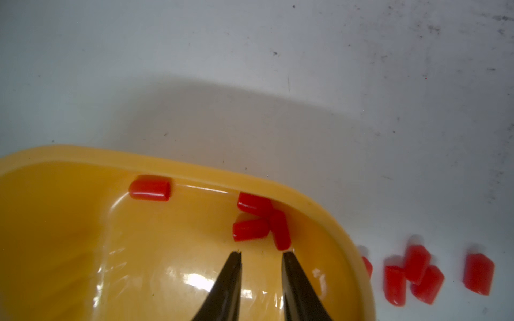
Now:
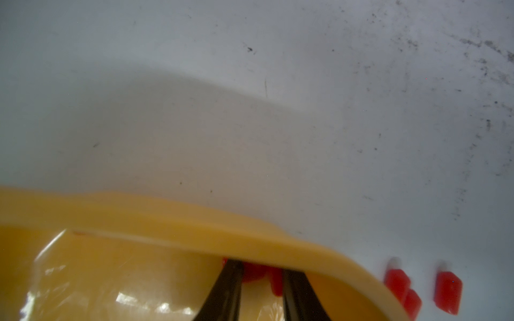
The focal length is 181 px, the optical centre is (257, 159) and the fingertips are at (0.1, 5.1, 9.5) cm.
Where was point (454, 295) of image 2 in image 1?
[485, 277]
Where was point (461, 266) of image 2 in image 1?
[497, 251]
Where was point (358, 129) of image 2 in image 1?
[375, 115]
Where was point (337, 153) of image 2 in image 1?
[355, 137]
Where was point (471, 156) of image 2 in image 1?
[509, 137]
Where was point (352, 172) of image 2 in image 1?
[370, 154]
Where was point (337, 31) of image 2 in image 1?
[353, 27]
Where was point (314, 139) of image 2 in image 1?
[332, 125]
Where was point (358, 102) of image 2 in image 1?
[375, 90]
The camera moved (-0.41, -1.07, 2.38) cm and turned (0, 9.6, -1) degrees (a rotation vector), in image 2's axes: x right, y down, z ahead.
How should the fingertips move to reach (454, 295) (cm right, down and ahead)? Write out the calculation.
In image 1: (485, 277)
Lens distortion: small
Corrected for the turn = (485, 277) rotated by (0, -9.6, 1) degrees = (418, 261)
Shift in x = 418 − 454 = -36 px
Pixels from centre = 418 − 257 = 161 px
Depth = (focal length × move right − pixels from centre × move ahead) ÷ shift = (181 × (-0.41) − 161 × 2.38) ÷ (-36) = (-74.21 − 383.18) ÷ (-36) = -457.39 ÷ (-36) = 12.7 cm
Right of the camera ≈ 13.9 cm
Down from the camera ≈ 9.0 cm
Offset = (right, down, depth) − fingertips = (13.9, 9.0, 12.7) − (0.1, 5.1, 9.5) = (13.8, 3.9, 3.2) cm
Would the fingertips close on that exact spot? no
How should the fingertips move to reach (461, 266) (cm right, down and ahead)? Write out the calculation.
In image 1: (497, 251)
Lens distortion: small
Corrected for the turn = (497, 251) rotated by (0, -9.6, 1) degrees = (427, 238)
Shift in x = 427 − 461 = -34 px
Pixels from centre = 427 − 257 = 170 px
Depth = (focal length × move right − pixels from centre × move ahead) ÷ shift = (181 × (-0.41) − 170 × 2.38) ÷ (-34) = (-74.21 − 404.6) ÷ (-34) = -478.81 ÷ (-34) = 14.1 cm
Right of the camera ≈ 16.0 cm
Down from the camera ≈ 7.9 cm
Offset = (right, down, depth) − fingertips = (16.0, 7.9, 14.1) − (0.1, 5.1, 9.5) = (15.9, 2.8, 4.6) cm
Would the fingertips close on that exact spot? no
